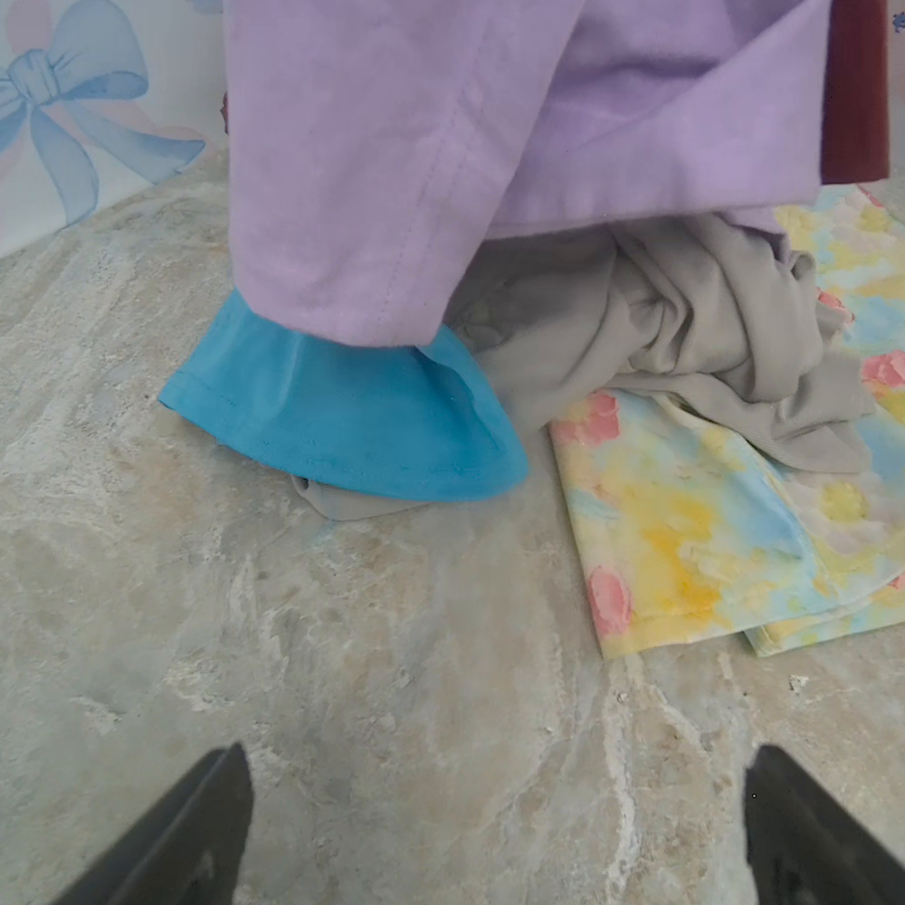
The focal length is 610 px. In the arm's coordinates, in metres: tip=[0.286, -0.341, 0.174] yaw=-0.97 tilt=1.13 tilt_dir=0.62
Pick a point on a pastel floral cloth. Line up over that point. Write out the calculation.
Pastel floral cloth: at (863, 485)
Where the gripper would land: (507, 875)
Offset right in the image ~ 0.181 m
Offset up in the image ~ 0.147 m
Image right, in the arm's axes = (cos(yaw), sin(yaw)) = (cos(-0.97), sin(-0.97)) = (0.565, -0.825)
Image up, in the arm's axes = (-sin(yaw), cos(yaw)) = (0.825, 0.565)
Move = offset right * image right + offset up * image up = 0.181 * (0.565, -0.825) + 0.147 * (0.825, 0.565) = (0.224, -0.066) m
Target = tip + move = (0.286, -0.341) + (0.224, -0.066) = (0.510, -0.407) m
Distance to move = sqrt(0.224**2 + (-0.066)**2) = 0.234 m
Lined up before the move (within 0.02 m)? 0.234 >= 0.02, so no
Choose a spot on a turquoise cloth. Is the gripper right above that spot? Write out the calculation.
Turquoise cloth: at (357, 428)
Where the gripper would land: (507, 875)
Offset right in the image ~ -0.068 m
Offset up in the image ~ 0.166 m
Image right, in the arm's axes = (cos(yaw), sin(yaw)) = (cos(-0.97), sin(-0.97)) = (0.565, -0.825)
Image up, in the arm's axes = (-sin(yaw), cos(yaw)) = (0.825, 0.565)
Move = offset right * image right + offset up * image up = -0.068 * (0.565, -0.825) + 0.166 * (0.825, 0.565) = (0.099, 0.150) m
Target = tip + move = (0.286, -0.341) + (0.099, 0.150) = (0.385, -0.191) m
Distance to move = sqrt(0.099**2 + 0.150**2) = 0.180 m
Lined up (within 0.02 m)? 0.180 >= 0.02, so no
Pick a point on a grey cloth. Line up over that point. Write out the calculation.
Grey cloth: at (675, 345)
Where the gripper would land: (507, 875)
Offset right in the image ~ 0.089 m
Offset up in the image ~ 0.199 m
Image right, in the arm's axes = (cos(yaw), sin(yaw)) = (cos(-0.97), sin(-0.97)) = (0.565, -0.825)
Image up, in the arm's axes = (-sin(yaw), cos(yaw)) = (0.825, 0.565)
Move = offset right * image right + offset up * image up = 0.089 * (0.565, -0.825) + 0.199 * (0.825, 0.565) = (0.214, 0.039) m
Target = tip + move = (0.286, -0.341) + (0.214, 0.039) = (0.500, -0.302) m
Distance to move = sqrt(0.214**2 + 0.039**2) = 0.218 m
Lined up before the move (within 0.02 m)? 0.218 >= 0.02, so no
